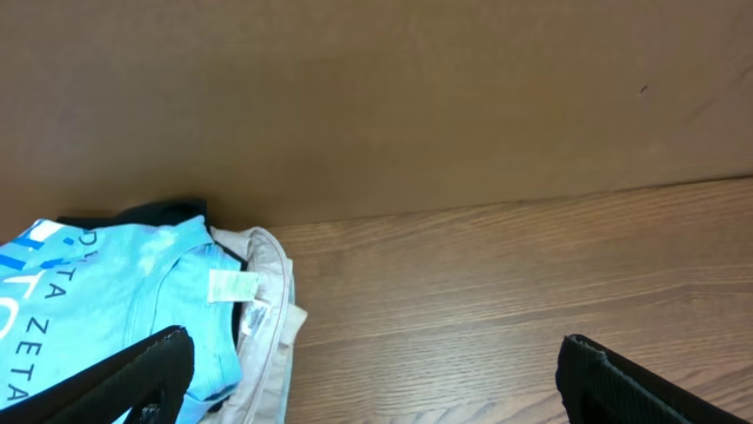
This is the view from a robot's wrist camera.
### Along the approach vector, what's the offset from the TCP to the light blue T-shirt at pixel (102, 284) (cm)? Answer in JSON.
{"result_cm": 18.9}

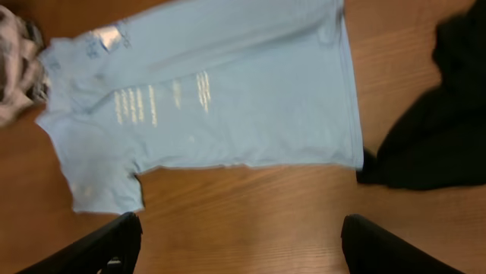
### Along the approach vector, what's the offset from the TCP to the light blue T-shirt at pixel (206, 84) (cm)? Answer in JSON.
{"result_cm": 39.0}

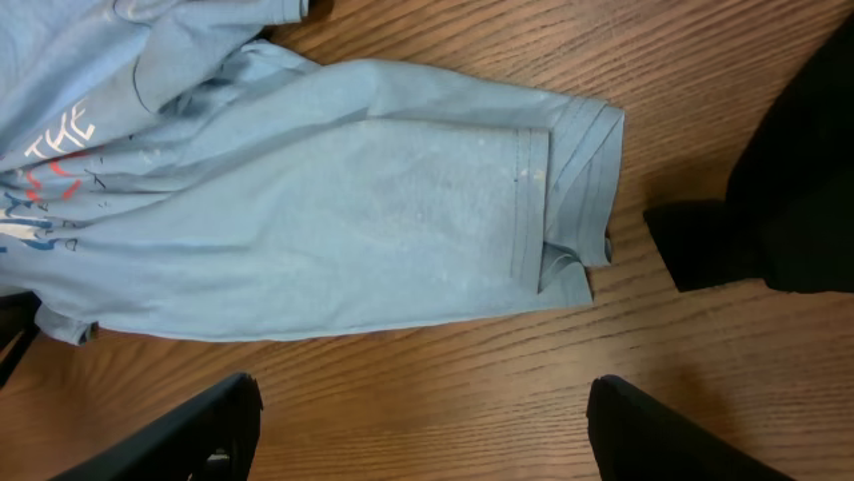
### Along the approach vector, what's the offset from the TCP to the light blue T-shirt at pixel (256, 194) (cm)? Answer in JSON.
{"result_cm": 22.4}

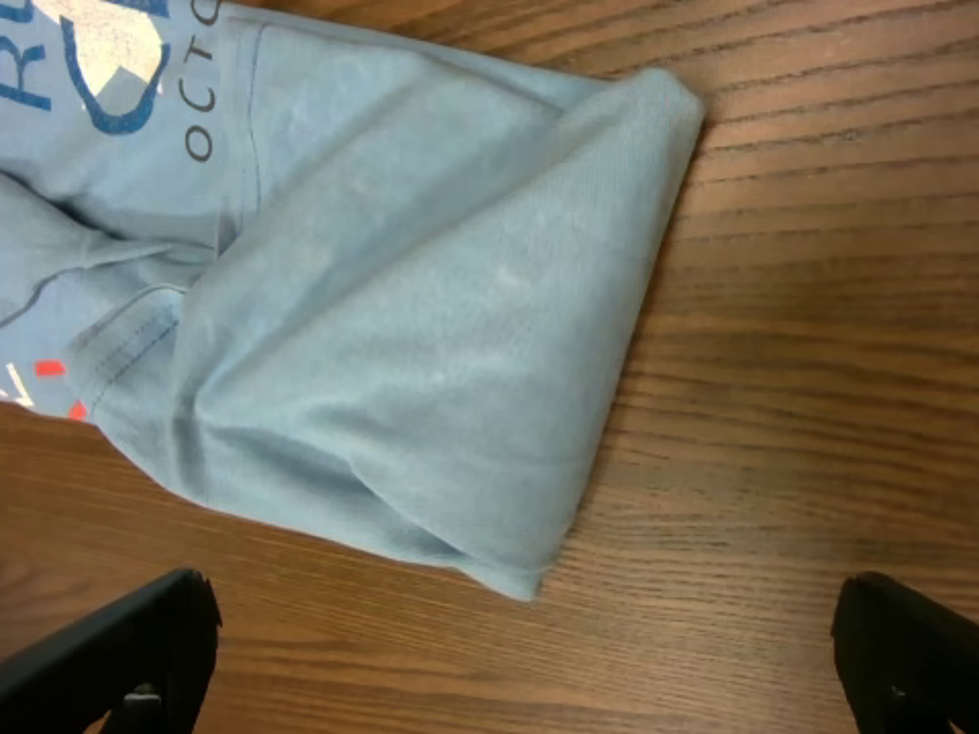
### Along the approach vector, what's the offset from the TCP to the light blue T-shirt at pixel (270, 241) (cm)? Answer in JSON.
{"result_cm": 16.9}

